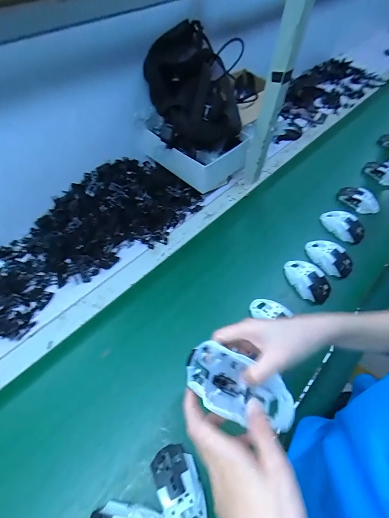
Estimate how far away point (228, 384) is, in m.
0.256
